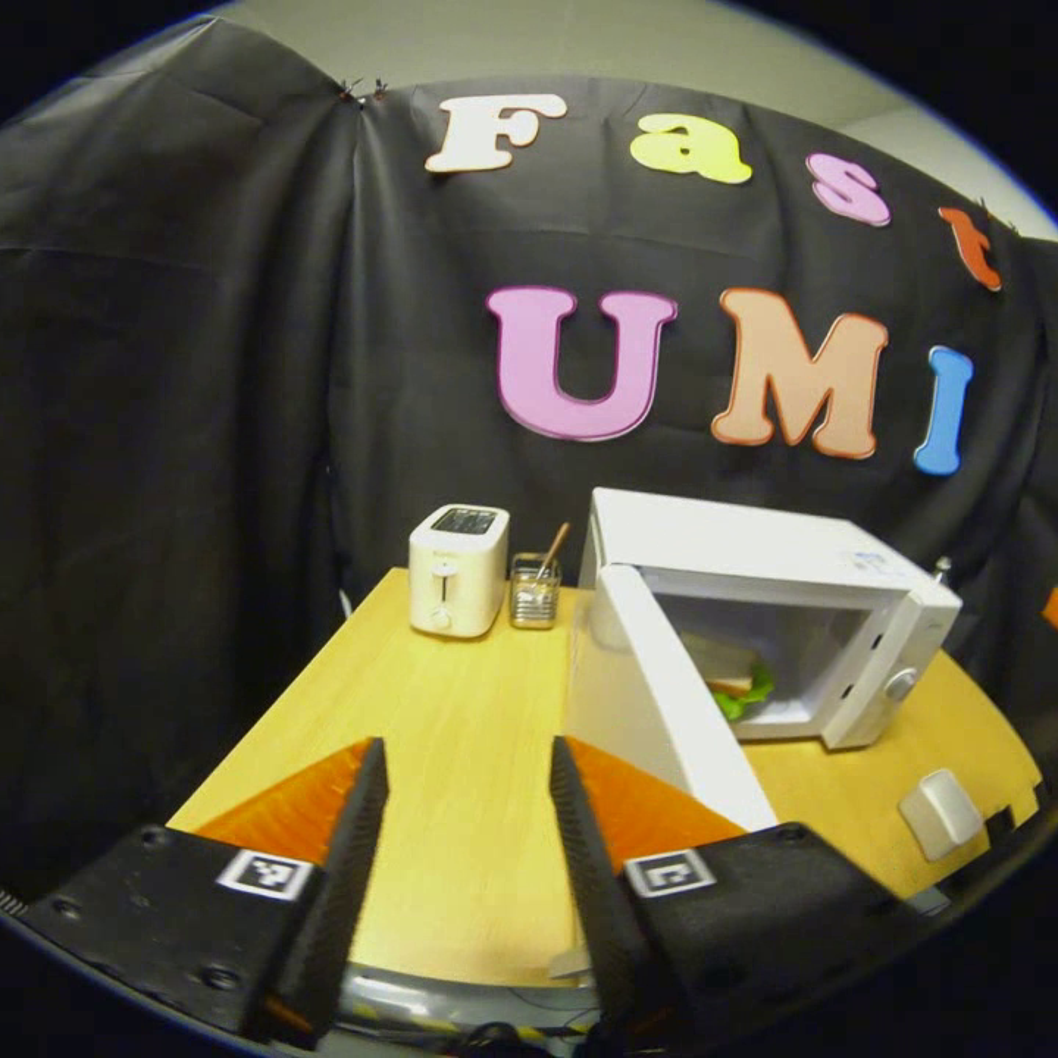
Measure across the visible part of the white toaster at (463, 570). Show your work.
Real size ≈ 12.8 cm
Edge pixels: (409, 567), (504, 573)
Size in pixels = sqrt((504 - 409)^2 + (573 - 567)^2) = 95 px
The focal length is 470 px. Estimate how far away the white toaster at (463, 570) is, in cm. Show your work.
Depth = focal length * real size / size in pixels = 470 * 12.8 / 95 = 63.3 cm
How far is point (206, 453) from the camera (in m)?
0.548
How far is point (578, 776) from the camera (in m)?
0.117
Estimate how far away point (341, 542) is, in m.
0.884
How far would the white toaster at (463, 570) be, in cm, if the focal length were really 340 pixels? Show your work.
Depth = focal length * real size / size in pixels = 340 * 12.8 / 95 = 45.8 cm
